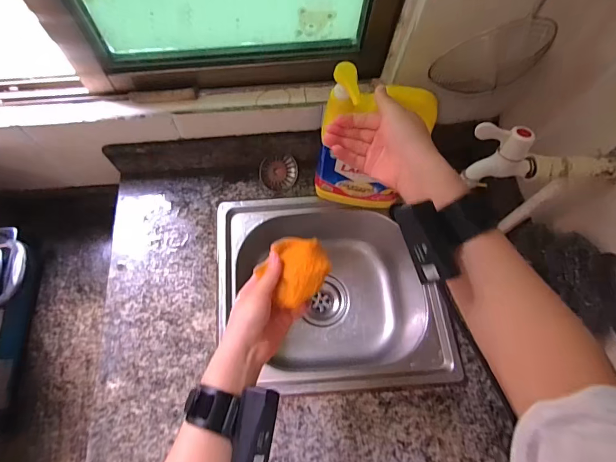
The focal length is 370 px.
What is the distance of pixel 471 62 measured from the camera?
483 mm

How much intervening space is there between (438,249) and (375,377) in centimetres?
37.1

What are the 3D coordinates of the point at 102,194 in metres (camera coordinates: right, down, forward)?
(-0.459, -0.083, 0.789)

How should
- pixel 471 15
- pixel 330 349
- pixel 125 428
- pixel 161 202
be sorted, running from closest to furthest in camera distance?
pixel 471 15, pixel 125 428, pixel 161 202, pixel 330 349

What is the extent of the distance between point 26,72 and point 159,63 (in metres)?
0.736

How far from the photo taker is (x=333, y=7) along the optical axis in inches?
20.82

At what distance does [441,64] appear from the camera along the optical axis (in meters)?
0.500

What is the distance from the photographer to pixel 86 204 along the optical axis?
0.785 m

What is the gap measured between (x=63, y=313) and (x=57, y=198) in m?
0.246

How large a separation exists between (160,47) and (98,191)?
38.8 cm

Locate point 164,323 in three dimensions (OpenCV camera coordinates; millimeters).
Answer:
(-242, 154, 616)

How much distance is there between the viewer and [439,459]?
1.903ft

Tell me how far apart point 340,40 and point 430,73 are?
16.3 centimetres

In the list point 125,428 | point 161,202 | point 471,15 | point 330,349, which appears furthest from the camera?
point 330,349

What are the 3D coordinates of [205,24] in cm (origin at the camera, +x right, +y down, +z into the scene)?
(-15.5, -31.2, 52.6)

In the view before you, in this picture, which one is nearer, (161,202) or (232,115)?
(232,115)

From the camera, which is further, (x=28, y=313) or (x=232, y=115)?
(x=28, y=313)

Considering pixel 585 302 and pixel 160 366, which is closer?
pixel 585 302

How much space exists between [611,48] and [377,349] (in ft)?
1.988

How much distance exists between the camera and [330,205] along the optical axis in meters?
0.712

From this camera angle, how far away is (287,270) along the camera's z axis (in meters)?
0.454

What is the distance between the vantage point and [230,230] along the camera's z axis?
26.87 inches

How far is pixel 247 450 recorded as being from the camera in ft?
1.134
